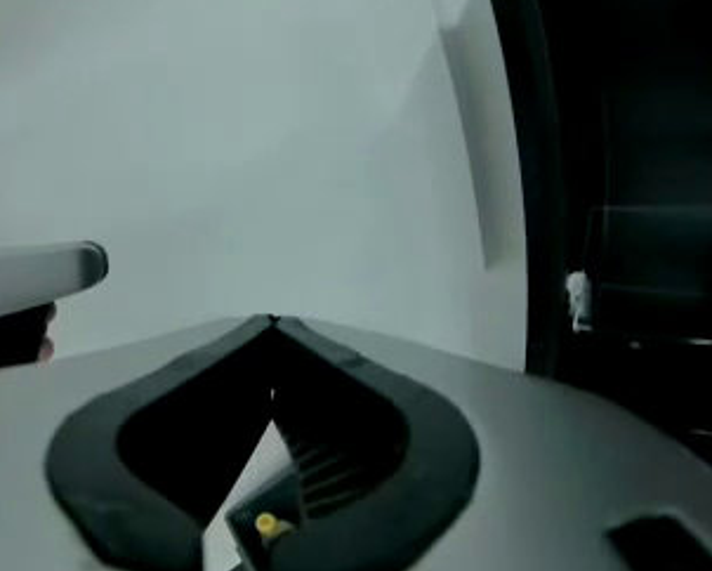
Q1. What's the z-distance of the point at (486, 55) from the camera?
A1. 49.9 centimetres.

Q2. What's the z-distance of the point at (201, 95) from the camera?
A2. 37.1 centimetres.

Q3. What's the z-distance of the point at (274, 260) from the camera?
A3. 53.2 centimetres.

Q4. What's the z-distance of the point at (55, 206) from the camera?
A4. 29.4 centimetres.

Q5. What's the z-distance of the point at (53, 241) from the camera?
A5. 30.5 centimetres.

